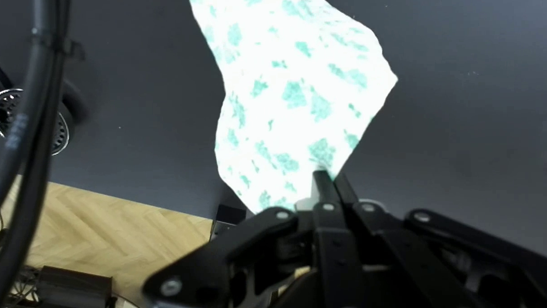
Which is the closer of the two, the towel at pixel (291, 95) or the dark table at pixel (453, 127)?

the towel

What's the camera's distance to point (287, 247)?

12.1 cm

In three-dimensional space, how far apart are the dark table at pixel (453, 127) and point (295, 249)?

39.5 cm

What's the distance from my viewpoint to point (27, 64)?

38.9 cm

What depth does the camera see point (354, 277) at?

8.2 cm

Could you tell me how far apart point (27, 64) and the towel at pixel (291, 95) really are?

37.9 cm

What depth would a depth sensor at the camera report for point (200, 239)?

164.7 cm

